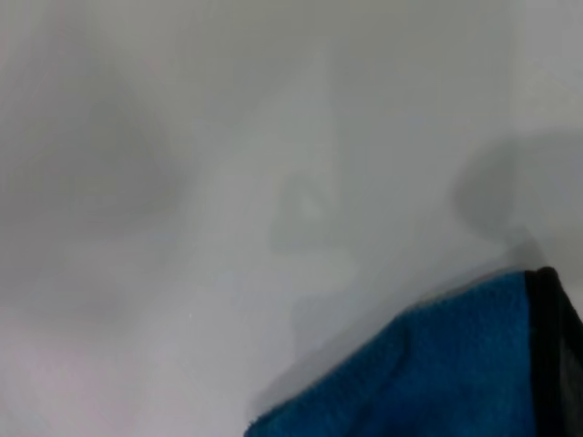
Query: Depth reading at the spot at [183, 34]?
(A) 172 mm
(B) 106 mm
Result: (A) 172 mm
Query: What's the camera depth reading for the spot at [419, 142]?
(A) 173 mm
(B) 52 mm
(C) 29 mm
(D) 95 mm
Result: (A) 173 mm
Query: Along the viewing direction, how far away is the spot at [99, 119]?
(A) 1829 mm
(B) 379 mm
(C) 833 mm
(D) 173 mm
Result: (D) 173 mm
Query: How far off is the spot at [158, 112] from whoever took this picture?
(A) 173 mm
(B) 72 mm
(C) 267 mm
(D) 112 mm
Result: (A) 173 mm
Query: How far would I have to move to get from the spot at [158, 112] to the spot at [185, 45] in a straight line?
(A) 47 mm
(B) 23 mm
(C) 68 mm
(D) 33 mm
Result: (B) 23 mm
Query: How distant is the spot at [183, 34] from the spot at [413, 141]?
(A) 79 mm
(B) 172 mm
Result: (A) 79 mm
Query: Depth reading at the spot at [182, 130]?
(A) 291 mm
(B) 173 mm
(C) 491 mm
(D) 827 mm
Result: (B) 173 mm
